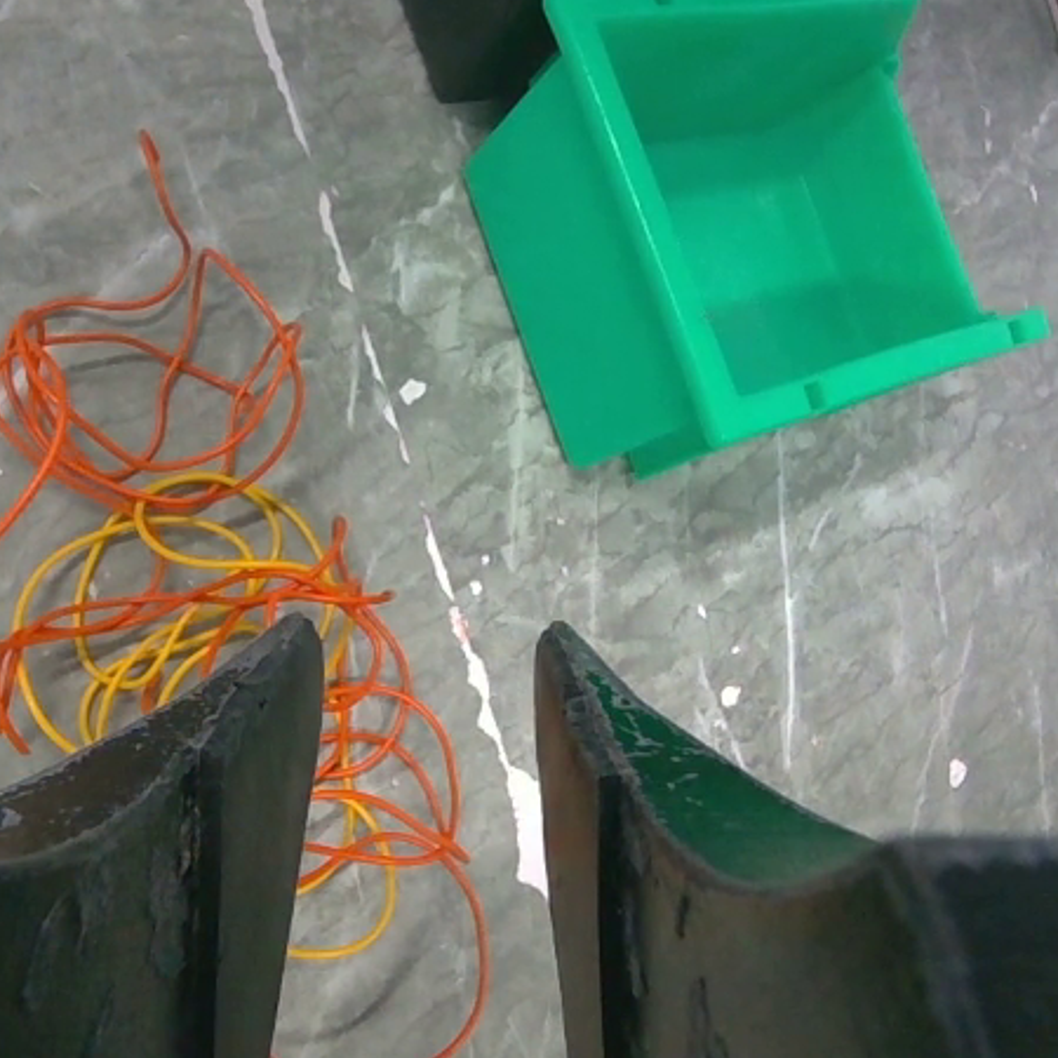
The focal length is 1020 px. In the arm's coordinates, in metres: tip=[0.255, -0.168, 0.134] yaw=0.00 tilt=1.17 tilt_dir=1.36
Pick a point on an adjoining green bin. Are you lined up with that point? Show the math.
Adjoining green bin: at (708, 212)
Where the gripper would land, going straight down: (225, 684)
Error right in the image ≈ 0.157 m
Error up in the image ≈ 0.173 m
Image right, in the arm's axes = (cos(yaw), sin(yaw)) = (cos(0.00), sin(0.00)) = (1.000, 0.000)
Image up, in the arm's axes = (-sin(yaw), cos(yaw)) = (0.000, 1.000)
Move = error right × image right + error up × image up = 0.157 × (1.000, 0.000) + 0.173 × (0.000, 1.000) = (0.157, 0.173) m
Goal = tip + move = (0.255, -0.168) + (0.157, 0.173) = (0.412, 0.005) m
Distance to move = √(0.157² + 0.173²) = 0.234 m
Lined up (within 0.02 m)? 0.234 ≥ 0.02, so no
